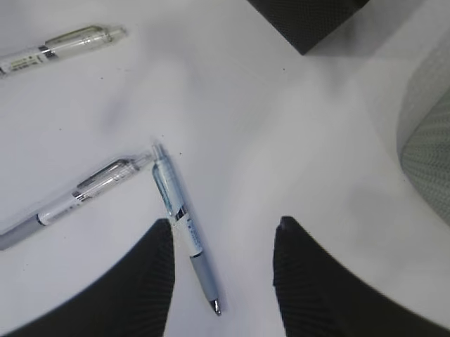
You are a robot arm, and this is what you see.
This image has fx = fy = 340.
the blue-grey pen located at (184, 225) left or right of hand	Left.
the blue-grey pen located at (184, 225) approach depth from the fingertips	12.8 centimetres.
